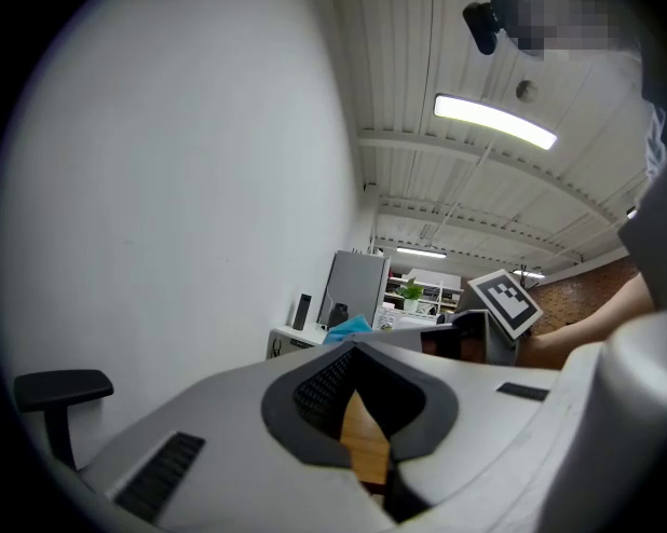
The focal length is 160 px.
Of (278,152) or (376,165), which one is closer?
(278,152)

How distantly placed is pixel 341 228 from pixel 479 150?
1.78 m

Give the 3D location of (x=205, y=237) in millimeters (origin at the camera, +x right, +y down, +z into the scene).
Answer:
(-395, -84, 434)

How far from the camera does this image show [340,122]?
41.72 inches

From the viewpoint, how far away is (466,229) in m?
2.30

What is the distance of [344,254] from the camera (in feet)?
5.21

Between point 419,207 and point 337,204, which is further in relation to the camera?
point 419,207

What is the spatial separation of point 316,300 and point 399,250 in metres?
2.85

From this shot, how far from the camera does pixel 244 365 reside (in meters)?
0.66

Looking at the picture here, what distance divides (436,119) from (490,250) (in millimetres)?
3404

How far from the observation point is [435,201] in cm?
222.9

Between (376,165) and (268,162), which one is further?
(376,165)

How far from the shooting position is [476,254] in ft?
10.57

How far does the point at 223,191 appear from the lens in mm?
451

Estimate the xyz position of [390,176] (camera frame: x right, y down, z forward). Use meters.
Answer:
(0.811, -1.329, 2.098)

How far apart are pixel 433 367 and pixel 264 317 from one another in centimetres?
85.0

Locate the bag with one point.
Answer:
(345, 331)

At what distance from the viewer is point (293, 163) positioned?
725mm
